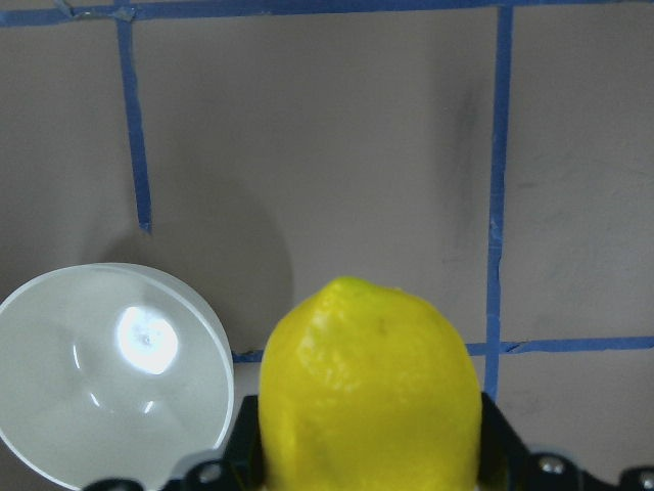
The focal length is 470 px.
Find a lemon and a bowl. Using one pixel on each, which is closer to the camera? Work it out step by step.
Lemon: pixel (371, 396), depth: about 13.1 cm
Bowl: pixel (117, 370), depth: about 36.0 cm
Depths: 13.1 < 36.0
Closer: lemon
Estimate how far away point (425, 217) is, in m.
0.33
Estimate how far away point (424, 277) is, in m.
0.34
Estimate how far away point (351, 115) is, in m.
0.31
